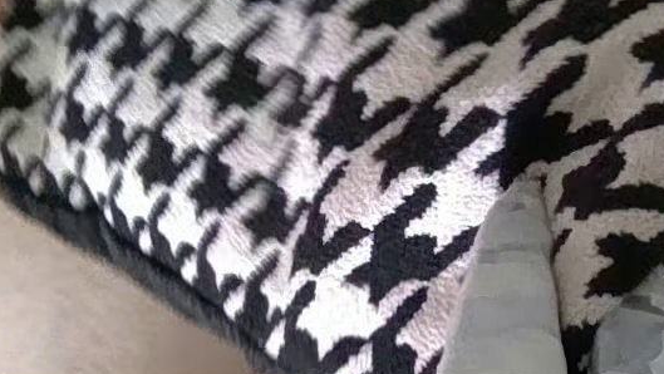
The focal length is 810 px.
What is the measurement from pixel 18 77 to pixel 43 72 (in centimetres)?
1.0

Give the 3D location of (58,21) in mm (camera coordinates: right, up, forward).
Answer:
(-80, 48, 265)

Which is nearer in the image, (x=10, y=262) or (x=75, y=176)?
(x=75, y=176)

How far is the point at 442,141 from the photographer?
0.17m

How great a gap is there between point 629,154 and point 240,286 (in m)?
0.10

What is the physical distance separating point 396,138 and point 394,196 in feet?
0.05

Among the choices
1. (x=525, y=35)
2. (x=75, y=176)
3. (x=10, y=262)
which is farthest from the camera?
(x=10, y=262)

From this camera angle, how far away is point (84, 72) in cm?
25.6

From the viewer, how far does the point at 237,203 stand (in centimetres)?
20.6

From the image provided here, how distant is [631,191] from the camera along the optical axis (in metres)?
0.12

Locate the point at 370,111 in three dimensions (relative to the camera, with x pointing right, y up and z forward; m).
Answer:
(0.009, 0.017, 0.184)

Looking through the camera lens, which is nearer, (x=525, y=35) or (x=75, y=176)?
(x=525, y=35)

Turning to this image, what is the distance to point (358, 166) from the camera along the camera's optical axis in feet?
0.59

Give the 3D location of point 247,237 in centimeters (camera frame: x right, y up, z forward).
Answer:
(-1.9, -1.3, 20.1)

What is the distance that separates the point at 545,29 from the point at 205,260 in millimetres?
104

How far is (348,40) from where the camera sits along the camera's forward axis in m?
0.20

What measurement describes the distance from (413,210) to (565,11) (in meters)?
0.05

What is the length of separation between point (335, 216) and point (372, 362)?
3.4 cm

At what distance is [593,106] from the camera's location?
14.2 centimetres

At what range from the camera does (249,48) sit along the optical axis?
0.719ft

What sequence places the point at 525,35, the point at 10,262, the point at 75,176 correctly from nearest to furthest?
1. the point at 525,35
2. the point at 75,176
3. the point at 10,262

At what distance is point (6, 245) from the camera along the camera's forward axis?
2.997ft

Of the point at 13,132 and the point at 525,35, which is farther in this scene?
the point at 13,132
